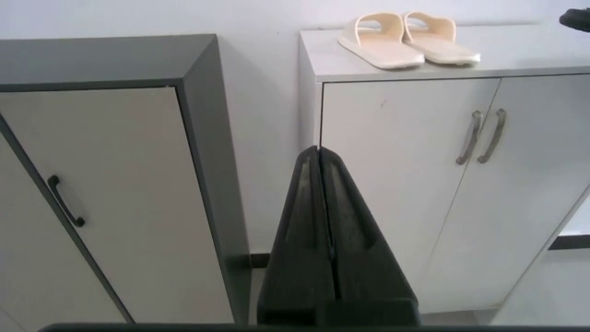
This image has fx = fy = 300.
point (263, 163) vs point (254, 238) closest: Point (263, 163).
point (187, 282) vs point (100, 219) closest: Point (100, 219).
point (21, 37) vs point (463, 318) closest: Point (21, 37).
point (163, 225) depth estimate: 50 centimetres.
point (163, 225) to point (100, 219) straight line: 10 centimetres.
